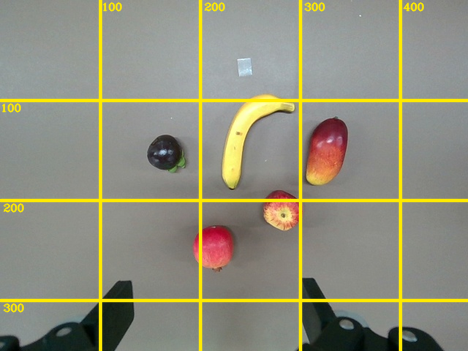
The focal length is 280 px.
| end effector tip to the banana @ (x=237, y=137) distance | 36 centimeters |
